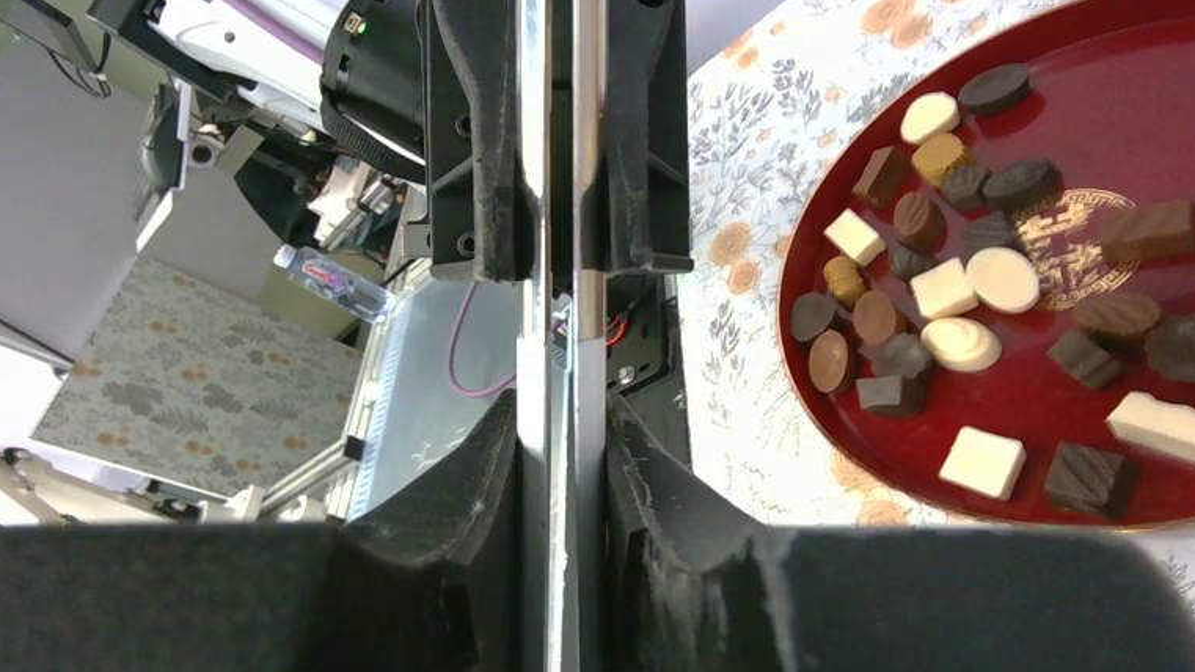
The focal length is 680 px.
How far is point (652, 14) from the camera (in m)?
0.143
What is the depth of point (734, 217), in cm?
55.0
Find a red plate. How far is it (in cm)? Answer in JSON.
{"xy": [1123, 113], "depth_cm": 35.1}
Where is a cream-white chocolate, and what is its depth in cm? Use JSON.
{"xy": [985, 460], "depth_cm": 30.7}
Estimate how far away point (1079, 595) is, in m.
0.032
